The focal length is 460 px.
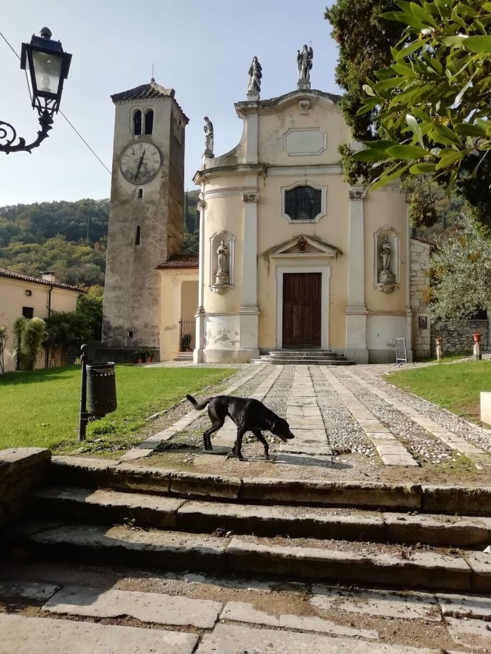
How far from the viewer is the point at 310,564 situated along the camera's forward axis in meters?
2.78

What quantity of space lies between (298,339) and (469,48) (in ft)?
52.1

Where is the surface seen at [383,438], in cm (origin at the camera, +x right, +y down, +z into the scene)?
(148, 120, 496)

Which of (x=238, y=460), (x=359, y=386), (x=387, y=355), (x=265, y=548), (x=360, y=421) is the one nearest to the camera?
(x=265, y=548)

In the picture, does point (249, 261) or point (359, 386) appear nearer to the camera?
point (359, 386)

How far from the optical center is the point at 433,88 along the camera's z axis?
224cm

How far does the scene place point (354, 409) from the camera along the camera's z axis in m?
6.79

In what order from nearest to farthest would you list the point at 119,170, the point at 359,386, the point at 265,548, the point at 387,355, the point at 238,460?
the point at 265,548, the point at 238,460, the point at 359,386, the point at 387,355, the point at 119,170

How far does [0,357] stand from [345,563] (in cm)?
2290

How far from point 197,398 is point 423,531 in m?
5.35

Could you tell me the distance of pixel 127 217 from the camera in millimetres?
23203

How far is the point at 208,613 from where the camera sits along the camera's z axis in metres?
2.42

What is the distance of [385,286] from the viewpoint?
54.6ft

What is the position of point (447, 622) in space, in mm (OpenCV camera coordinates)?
(1041, 1522, 2385)

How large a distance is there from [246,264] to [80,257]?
3309 cm

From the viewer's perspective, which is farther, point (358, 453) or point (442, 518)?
point (358, 453)

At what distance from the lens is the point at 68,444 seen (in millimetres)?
4664

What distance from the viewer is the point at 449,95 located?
2.28 meters

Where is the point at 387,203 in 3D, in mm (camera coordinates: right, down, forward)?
(5201, -4522, 16938)

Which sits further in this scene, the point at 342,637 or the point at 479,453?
the point at 479,453

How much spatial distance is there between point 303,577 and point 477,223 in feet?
26.5

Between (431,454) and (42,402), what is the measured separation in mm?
6029

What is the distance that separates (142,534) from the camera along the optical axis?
315 cm
